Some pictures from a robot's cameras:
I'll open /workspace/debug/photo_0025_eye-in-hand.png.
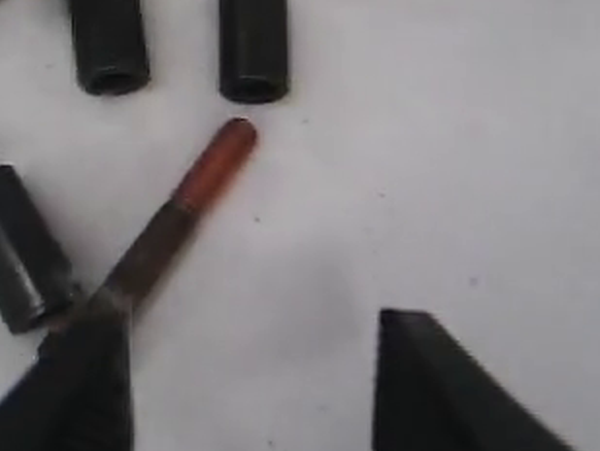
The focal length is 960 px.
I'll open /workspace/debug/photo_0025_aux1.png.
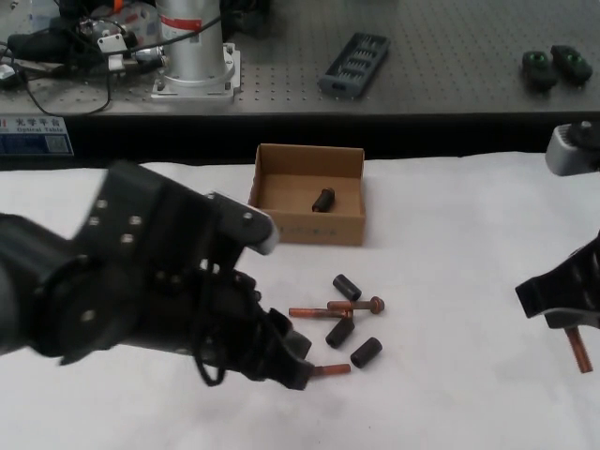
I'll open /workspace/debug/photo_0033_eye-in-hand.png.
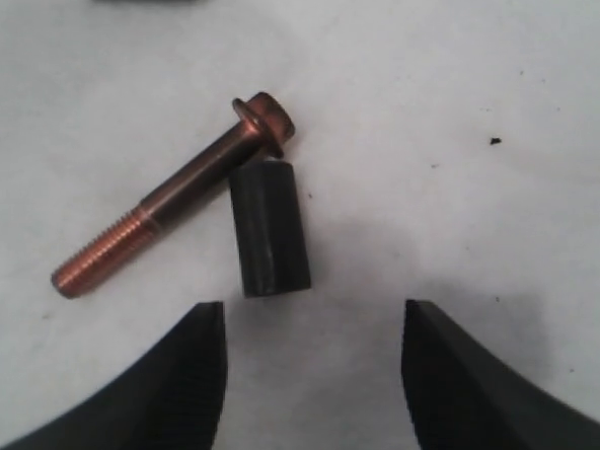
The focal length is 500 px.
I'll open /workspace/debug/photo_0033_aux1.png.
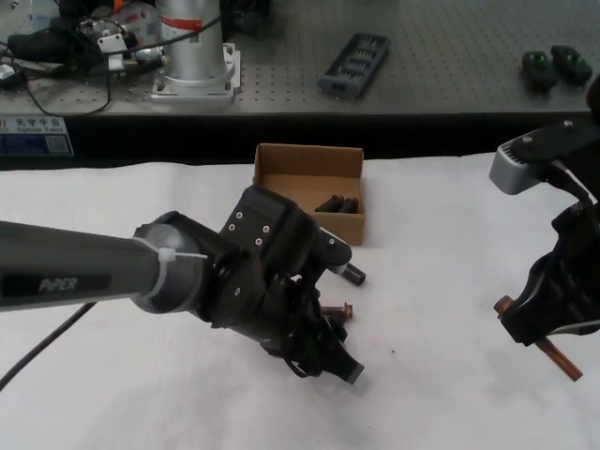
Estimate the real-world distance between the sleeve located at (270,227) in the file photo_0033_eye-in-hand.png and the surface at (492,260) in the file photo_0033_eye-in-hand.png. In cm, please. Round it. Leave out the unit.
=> 7
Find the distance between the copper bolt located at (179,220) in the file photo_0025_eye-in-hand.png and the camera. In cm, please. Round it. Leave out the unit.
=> 23
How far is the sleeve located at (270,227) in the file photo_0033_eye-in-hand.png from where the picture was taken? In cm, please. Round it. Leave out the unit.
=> 13
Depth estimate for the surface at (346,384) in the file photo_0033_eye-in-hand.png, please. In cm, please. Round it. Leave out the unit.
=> 14
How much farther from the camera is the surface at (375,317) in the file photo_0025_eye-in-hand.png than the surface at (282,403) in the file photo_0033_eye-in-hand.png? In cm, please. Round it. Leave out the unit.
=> 10
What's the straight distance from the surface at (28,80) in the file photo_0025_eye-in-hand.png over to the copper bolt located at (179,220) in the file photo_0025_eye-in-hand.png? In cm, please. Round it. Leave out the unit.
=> 5
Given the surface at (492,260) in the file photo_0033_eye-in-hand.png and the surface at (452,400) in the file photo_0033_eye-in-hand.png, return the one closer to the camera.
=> surface at (452,400) in the file photo_0033_eye-in-hand.png
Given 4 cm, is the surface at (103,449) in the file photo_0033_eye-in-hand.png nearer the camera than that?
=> no
